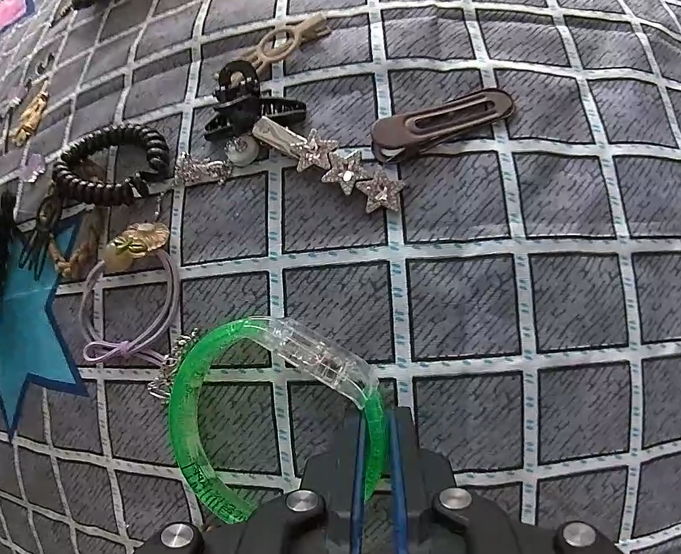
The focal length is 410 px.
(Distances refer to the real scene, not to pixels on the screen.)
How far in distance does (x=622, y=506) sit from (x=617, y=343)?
0.210 ft

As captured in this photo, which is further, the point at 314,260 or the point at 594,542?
the point at 314,260

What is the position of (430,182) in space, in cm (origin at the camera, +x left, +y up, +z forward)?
(-3.1, 3.4, 13.8)

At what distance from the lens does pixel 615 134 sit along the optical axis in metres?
0.128

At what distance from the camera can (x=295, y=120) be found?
15.1 cm

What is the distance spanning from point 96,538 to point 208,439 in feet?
0.317

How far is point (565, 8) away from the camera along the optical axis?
141 millimetres

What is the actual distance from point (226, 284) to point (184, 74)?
11.0 centimetres

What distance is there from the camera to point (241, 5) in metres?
0.171

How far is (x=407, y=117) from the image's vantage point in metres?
0.137

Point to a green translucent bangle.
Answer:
(201, 431)

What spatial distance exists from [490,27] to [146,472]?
0.241 meters

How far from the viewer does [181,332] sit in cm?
14.7

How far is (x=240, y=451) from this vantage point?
0.444ft

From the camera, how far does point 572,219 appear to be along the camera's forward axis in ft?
0.416

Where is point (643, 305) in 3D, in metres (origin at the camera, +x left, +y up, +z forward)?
(-0.110, -0.008, 0.117)

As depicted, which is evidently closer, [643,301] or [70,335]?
[643,301]

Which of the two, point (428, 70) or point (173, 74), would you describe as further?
point (173, 74)
